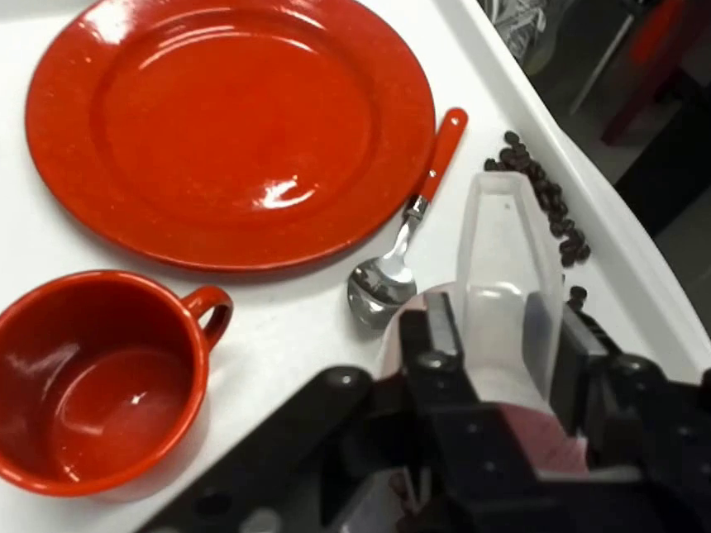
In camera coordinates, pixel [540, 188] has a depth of 41.3cm.
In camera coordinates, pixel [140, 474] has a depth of 22.7cm.
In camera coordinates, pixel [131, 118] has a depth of 41.2cm.
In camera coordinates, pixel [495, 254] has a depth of 17.3cm.
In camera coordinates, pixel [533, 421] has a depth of 15.1cm.
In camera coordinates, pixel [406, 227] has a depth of 38.3cm.
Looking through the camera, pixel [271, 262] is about 35.2cm away.
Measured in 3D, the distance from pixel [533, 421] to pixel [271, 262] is 22.6cm.
